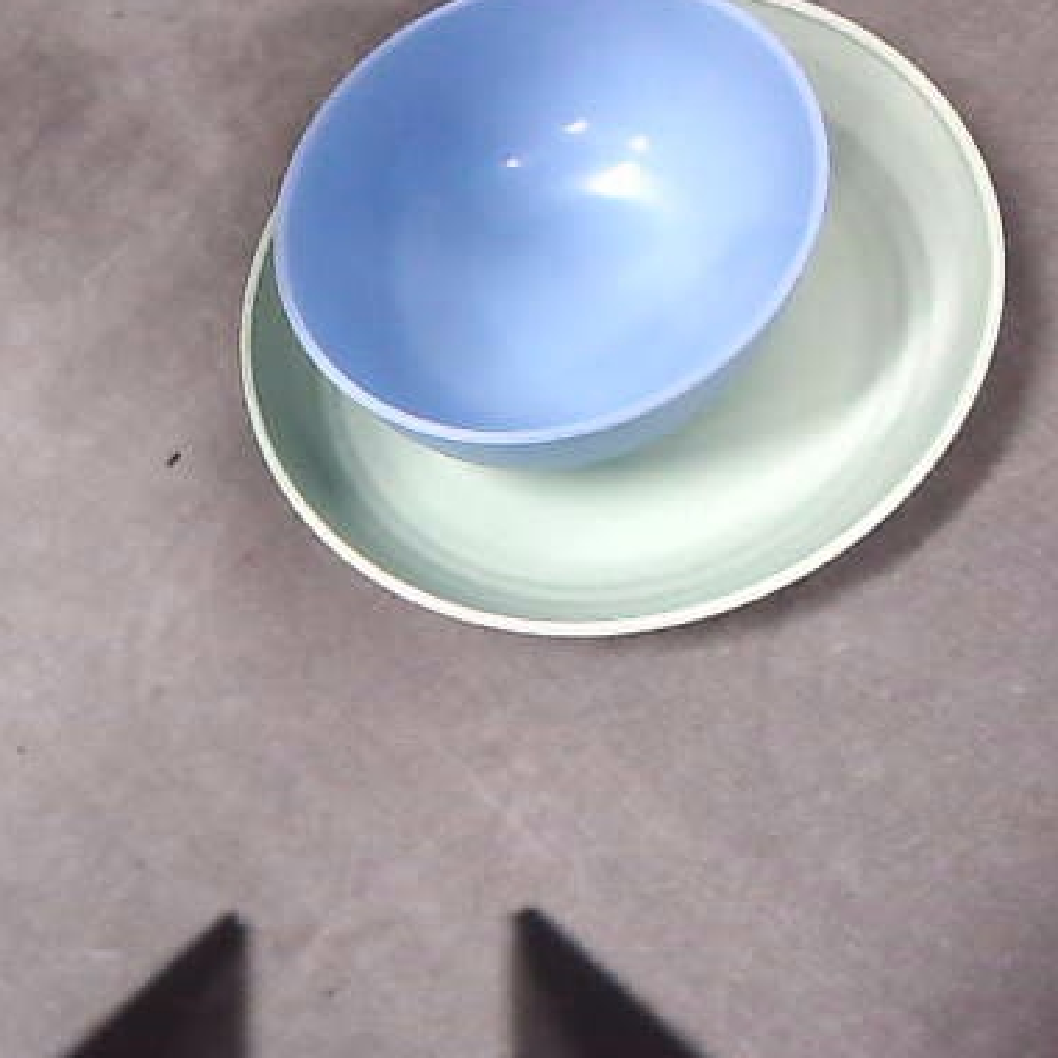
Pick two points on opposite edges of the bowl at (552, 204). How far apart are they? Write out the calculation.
Actual span ≈ 13.5 cm
Edges: (277, 226), (817, 226)
Apparent span = 817 - 277 = 540 px
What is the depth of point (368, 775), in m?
0.34
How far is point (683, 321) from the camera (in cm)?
34.5
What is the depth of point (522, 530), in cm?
34.5
